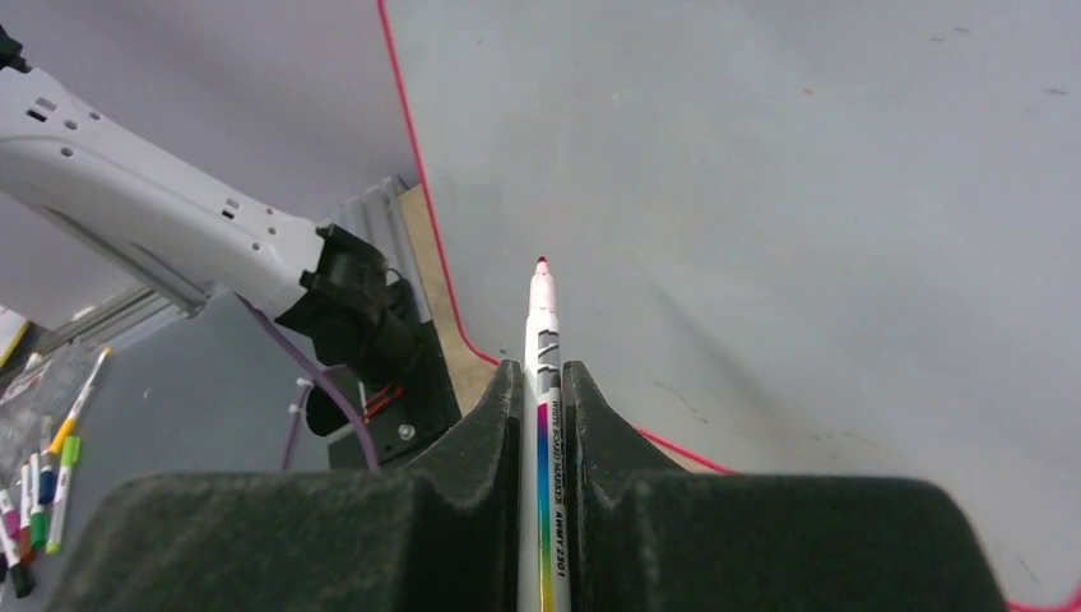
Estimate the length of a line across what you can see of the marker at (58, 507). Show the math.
Physical span: about 13.6 cm
Edges: (49, 554), (74, 436)
Apparent span = sqrt((74 - 49)^2 + (554 - 436)^2) = 121 px
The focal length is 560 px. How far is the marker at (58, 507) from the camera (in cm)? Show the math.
Depth = focal length * physical span / apparent span = 560 * 13.6 / 121 = 62.9 cm
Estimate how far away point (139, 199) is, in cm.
33.4
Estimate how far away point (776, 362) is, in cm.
28.6
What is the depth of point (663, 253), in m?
0.299
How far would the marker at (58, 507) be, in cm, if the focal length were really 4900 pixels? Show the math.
Depth = focal length * physical span / apparent span = 4900 * 13.6 / 121 = 550.7 cm
